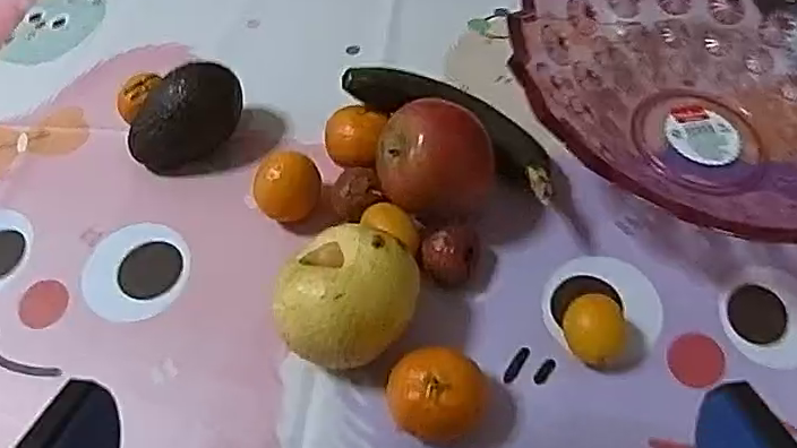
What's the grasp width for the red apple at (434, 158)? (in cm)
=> 6.2 cm
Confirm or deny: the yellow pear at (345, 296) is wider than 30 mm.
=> yes
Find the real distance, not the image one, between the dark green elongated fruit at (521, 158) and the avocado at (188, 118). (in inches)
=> 7.9 in
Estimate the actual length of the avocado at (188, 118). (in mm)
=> 81 mm
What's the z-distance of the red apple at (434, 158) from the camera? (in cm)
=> 35.1 cm
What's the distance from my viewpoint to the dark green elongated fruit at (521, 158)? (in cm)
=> 39.4 cm
